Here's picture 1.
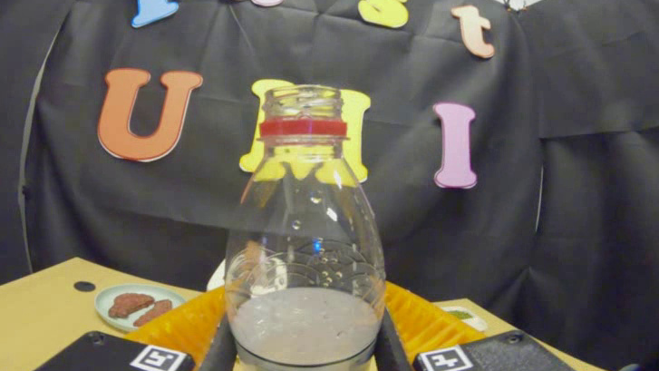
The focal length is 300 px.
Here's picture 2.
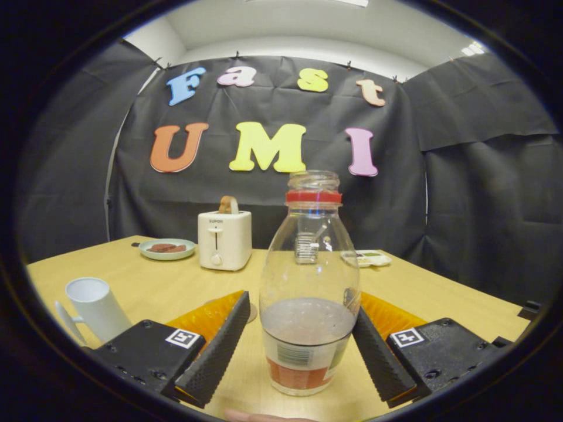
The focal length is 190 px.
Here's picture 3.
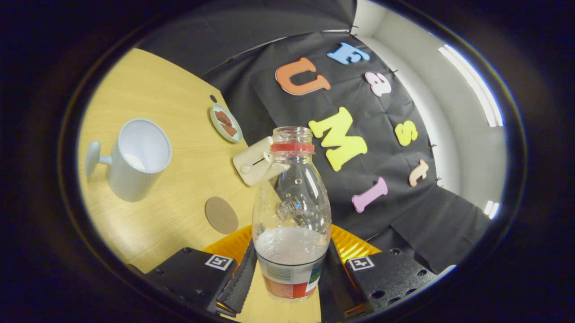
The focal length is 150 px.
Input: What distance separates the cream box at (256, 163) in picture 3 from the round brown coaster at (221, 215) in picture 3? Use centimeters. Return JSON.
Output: {"result_cm": 21.6}
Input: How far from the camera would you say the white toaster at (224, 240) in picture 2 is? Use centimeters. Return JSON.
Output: {"result_cm": 46.2}
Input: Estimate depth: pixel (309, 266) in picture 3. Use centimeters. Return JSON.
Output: {"result_cm": 8.4}
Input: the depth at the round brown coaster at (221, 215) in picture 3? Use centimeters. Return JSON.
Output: {"result_cm": 29.9}
